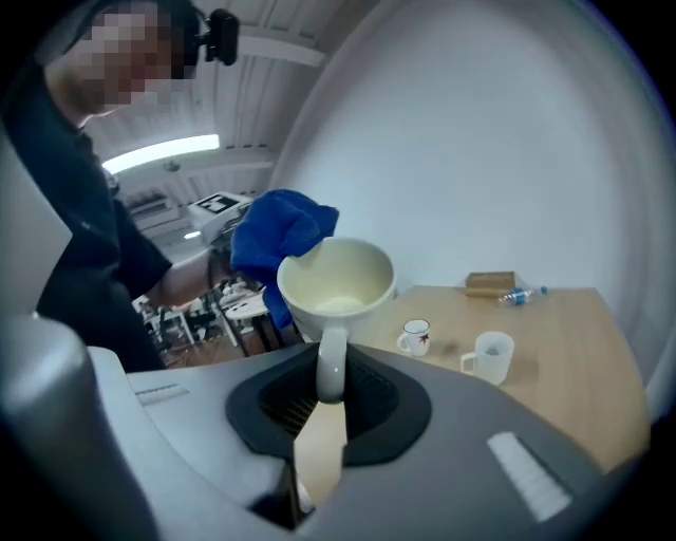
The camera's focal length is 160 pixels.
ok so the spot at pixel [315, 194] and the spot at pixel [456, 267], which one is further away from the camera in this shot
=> spot at pixel [315, 194]
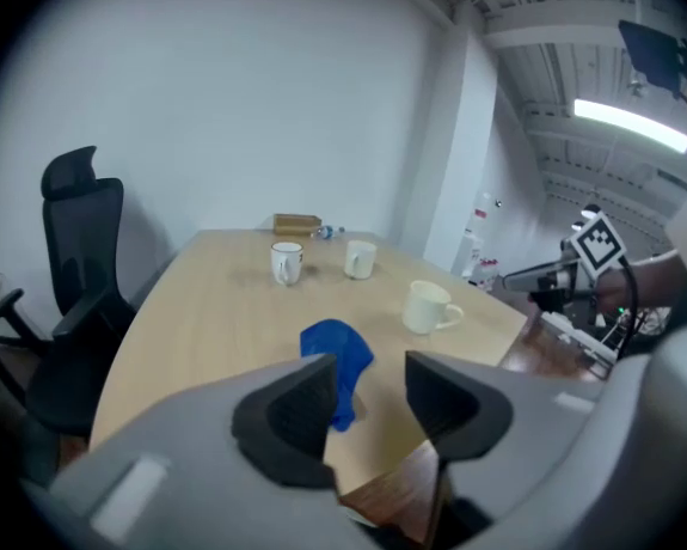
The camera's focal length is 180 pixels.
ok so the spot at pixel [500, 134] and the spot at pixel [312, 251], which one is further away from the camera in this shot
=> spot at pixel [500, 134]
